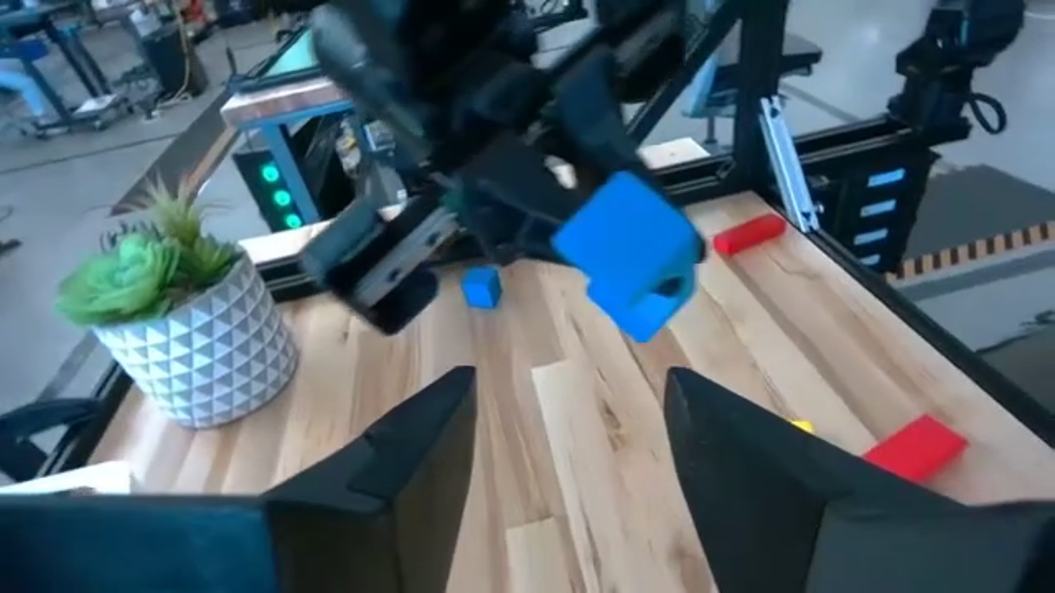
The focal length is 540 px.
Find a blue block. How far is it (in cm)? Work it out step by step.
Location: (628, 239)
Edges: (591, 297), (677, 211)
Size in the image = √((677 - 591)² + (297 - 211)²) = 122 px
Actual size ≈ 3.4 cm
Distance = focal length · actual size / size in the image = 540 · 3.4 / 122 = 15.0 cm
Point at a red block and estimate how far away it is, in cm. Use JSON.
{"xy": [925, 445], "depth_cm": 34.5}
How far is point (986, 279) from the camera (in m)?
1.698
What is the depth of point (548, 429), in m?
0.428
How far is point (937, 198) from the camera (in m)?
2.073
